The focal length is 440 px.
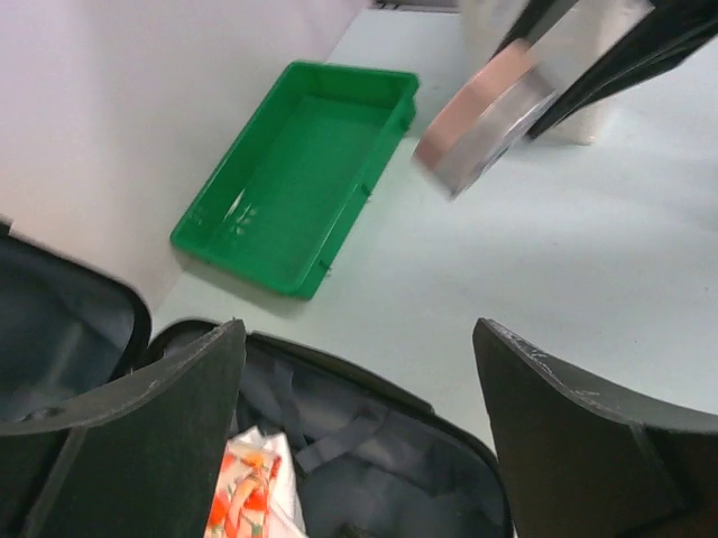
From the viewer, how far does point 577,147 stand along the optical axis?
56.8 centimetres

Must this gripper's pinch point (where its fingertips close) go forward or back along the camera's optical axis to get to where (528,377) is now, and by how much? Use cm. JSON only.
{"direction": "back", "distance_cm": 5.0}

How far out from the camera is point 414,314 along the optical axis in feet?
1.77

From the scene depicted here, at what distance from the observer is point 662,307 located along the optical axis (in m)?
0.46

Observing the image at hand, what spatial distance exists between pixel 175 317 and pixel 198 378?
597mm

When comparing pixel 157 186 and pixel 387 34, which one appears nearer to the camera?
pixel 157 186

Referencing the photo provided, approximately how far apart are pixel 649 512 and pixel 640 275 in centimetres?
49.2

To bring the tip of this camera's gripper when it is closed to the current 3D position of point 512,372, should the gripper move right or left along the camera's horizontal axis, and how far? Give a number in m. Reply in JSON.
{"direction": "right", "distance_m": 0.040}

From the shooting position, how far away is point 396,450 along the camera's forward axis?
422mm

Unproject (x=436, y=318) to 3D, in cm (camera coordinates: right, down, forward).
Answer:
(8.9, 5.6, 52.7)

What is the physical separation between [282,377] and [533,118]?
13.97 inches

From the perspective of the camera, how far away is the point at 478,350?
14.3cm

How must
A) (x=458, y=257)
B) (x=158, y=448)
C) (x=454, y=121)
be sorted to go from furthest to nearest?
1. (x=458, y=257)
2. (x=454, y=121)
3. (x=158, y=448)

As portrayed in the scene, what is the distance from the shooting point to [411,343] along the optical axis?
52.4 centimetres

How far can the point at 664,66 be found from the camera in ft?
0.68

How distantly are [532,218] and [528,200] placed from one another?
0.090ft

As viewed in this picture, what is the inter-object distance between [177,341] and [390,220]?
31.2cm

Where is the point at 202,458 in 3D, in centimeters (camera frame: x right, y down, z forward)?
(-4.0, 4.7, 11.0)

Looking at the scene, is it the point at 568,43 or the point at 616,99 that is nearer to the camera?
the point at 568,43

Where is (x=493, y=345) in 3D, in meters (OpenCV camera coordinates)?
(0.038, 0.021, 0.128)

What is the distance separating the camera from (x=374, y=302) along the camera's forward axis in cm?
56.3

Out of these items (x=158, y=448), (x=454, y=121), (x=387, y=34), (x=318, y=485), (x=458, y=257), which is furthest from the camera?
(x=387, y=34)

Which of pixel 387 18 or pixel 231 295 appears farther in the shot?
pixel 387 18

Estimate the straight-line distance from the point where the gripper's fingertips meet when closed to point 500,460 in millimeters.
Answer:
60

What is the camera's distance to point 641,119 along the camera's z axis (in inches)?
21.93

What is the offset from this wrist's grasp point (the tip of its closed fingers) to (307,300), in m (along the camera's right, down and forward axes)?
(-0.072, 0.021, 0.442)

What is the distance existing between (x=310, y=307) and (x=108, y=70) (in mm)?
374
